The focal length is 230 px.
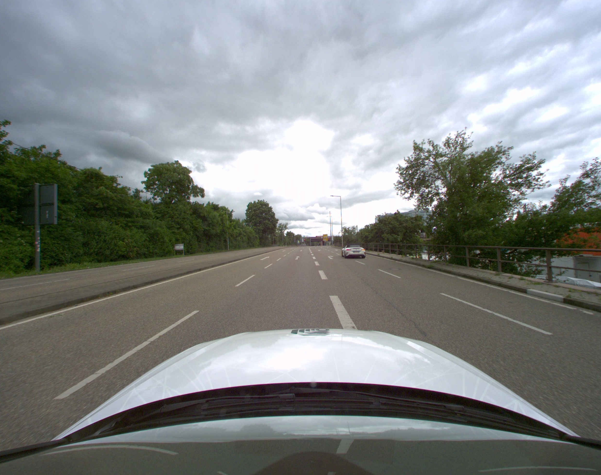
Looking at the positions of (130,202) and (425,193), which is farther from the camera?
(130,202)

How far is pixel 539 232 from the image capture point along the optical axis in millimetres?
10726

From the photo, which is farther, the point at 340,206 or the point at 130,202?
the point at 340,206

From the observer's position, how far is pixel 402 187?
640 inches

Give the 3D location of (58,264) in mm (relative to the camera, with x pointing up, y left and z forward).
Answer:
(-1737, 15970, 15955)

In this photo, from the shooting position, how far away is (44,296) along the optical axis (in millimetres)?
6836

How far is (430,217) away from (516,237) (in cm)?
551

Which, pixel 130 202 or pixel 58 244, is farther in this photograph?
pixel 130 202

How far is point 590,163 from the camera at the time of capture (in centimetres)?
987

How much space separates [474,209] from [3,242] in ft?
78.6

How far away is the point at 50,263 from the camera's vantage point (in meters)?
15.3

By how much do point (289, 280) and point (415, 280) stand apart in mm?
4922

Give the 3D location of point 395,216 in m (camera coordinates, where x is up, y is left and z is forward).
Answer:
(2.83, -12.92, 31.35)

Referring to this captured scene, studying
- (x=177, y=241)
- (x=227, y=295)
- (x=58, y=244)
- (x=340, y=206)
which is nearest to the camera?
(x=227, y=295)

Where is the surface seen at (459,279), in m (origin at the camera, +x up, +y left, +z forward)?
(-1.60, -6.18, 8.91)

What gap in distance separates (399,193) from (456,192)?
4952 mm

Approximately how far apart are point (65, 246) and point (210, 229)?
792 inches

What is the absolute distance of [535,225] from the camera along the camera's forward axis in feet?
33.7

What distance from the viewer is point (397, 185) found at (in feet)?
53.7

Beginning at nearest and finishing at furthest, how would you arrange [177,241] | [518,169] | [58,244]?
[518,169], [58,244], [177,241]

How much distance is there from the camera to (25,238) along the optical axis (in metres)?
14.3

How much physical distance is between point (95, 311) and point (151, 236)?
22.1 metres

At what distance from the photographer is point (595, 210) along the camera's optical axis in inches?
354
